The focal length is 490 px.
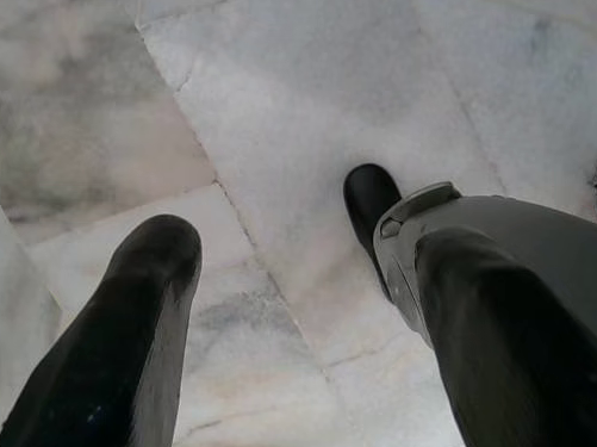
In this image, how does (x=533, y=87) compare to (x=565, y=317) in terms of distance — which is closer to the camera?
(x=565, y=317)

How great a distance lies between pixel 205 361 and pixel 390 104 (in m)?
0.413

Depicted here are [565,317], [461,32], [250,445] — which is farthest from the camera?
[250,445]

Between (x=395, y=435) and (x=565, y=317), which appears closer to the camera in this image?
(x=565, y=317)

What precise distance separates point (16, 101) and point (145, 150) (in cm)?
18.5

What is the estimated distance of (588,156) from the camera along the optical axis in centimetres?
59.7

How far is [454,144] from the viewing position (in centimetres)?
60.1

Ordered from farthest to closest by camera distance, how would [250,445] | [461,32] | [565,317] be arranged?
[250,445], [461,32], [565,317]

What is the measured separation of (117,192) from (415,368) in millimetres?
453

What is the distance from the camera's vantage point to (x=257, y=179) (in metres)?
0.613

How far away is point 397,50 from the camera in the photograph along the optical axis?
58.6cm

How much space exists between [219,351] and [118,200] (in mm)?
241

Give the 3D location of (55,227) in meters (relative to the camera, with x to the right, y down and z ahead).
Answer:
(-0.327, 0.005, 0.632)

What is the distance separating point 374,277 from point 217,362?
0.241 meters

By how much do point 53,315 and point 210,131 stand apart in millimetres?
338

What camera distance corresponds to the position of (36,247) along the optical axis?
638mm

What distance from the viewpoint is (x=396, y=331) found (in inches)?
24.87

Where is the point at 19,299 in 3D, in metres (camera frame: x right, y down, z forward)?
(-0.389, 0.107, 0.652)

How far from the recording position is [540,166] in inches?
23.68

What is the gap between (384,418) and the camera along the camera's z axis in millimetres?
651

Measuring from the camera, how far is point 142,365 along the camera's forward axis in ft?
0.196

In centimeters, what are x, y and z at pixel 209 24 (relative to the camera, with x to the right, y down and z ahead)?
(-11.0, -24.5, 58.5)
